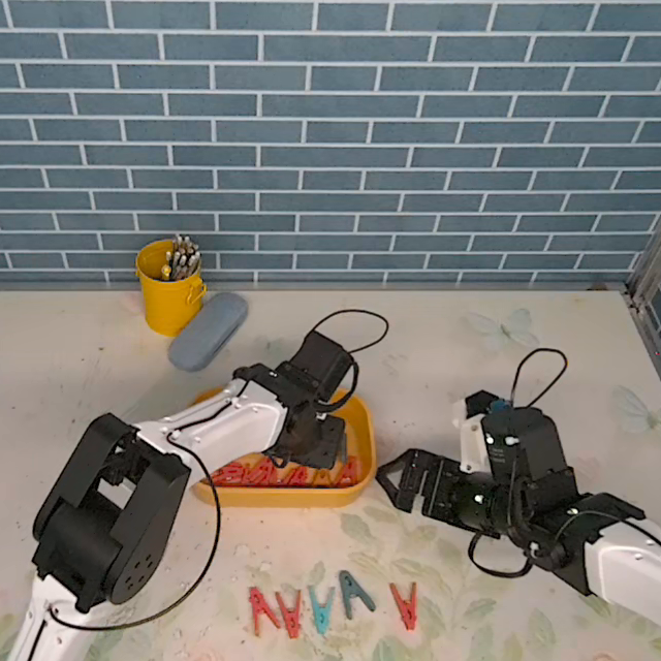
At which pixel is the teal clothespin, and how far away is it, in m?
(351, 590), 0.906 m
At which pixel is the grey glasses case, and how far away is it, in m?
(205, 337), 1.122 m
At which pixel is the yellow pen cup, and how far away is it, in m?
(174, 289), 1.104 m
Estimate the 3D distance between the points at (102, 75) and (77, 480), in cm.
59.9
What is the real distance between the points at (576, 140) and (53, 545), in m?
0.889
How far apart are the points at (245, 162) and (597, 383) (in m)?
0.609
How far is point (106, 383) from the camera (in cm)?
111.4
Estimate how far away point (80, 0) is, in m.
0.908
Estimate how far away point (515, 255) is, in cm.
123.3
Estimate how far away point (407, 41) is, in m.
0.950
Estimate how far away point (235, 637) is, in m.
0.879
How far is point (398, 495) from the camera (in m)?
0.792
